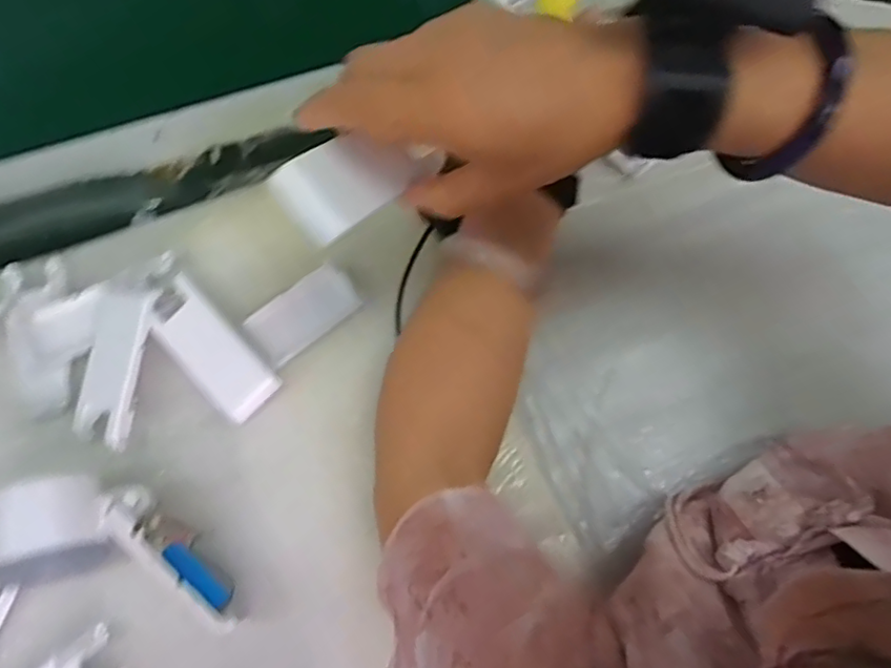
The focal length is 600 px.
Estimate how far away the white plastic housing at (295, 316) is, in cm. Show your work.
Opposite edges: (257, 348), (350, 279)
Actual size ≈ 7.7 cm
Size in pixels = sqrt((350 - 257)^2 + (348 - 279)^2) = 116 px
Distance = focal length * actual size / size in pixels = 600 * 7.7 / 116 = 39.8 cm
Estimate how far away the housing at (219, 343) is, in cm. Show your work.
Opposite edges: (155, 301), (256, 411)
Actual size ≈ 9.5 cm
Size in pixels = sqrt((256 - 155)^2 + (411 - 301)^2) = 149 px
Distance = focal length * actual size / size in pixels = 600 * 9.5 / 149 = 38.3 cm
